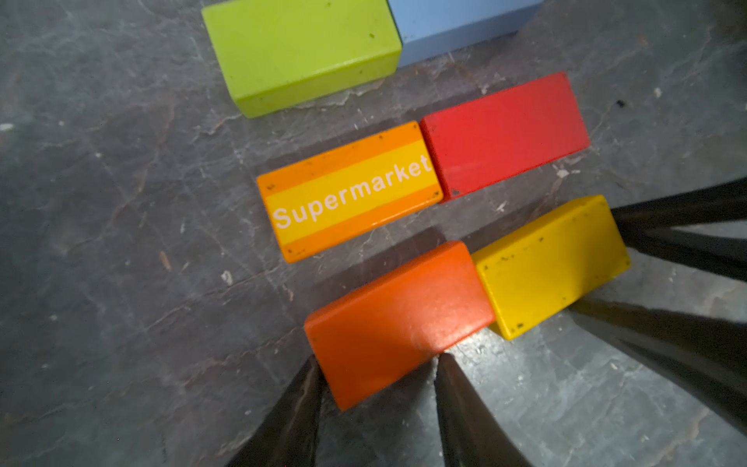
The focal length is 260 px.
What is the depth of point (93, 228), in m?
0.090
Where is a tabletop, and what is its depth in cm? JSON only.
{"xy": [120, 242], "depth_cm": 9.0}
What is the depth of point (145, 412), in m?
0.089
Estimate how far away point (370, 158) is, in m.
0.089
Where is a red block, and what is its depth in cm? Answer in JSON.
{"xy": [504, 132], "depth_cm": 9.6}
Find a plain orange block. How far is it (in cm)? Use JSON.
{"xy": [399, 323], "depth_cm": 8.7}
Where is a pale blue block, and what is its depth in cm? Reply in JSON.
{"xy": [456, 24], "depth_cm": 9.5}
